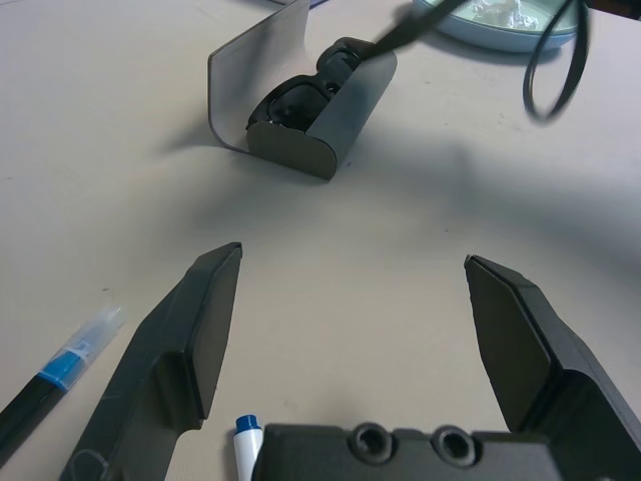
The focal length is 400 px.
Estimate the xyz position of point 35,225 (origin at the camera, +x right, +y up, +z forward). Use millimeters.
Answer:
(-157, 9, 217)

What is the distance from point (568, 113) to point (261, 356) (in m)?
0.353

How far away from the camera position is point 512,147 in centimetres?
30.9

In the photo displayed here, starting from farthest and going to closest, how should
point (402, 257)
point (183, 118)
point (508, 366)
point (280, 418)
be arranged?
point (183, 118)
point (402, 257)
point (280, 418)
point (508, 366)

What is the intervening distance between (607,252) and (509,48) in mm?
290

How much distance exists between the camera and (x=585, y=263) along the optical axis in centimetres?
22.4

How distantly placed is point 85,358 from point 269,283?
87 mm

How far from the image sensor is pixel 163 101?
1.019ft

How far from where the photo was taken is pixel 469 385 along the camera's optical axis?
171 millimetres

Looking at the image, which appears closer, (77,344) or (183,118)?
(77,344)

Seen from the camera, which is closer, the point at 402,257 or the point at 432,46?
the point at 402,257

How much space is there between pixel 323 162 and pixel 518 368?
187 mm

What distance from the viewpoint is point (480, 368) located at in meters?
0.177

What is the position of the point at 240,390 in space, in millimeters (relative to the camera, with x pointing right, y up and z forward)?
(-33, -62, 165)

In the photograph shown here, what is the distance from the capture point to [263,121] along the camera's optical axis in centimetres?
25.3

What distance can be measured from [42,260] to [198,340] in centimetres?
16.6

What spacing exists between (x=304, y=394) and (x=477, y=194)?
175 millimetres

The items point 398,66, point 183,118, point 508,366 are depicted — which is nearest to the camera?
point 508,366

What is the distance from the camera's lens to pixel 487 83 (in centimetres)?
38.7

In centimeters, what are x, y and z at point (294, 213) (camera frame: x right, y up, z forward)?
(-1.5, 1.7, 23.7)

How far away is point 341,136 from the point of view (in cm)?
25.7

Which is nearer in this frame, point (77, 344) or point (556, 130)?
point (77, 344)

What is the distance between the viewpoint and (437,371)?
0.573ft
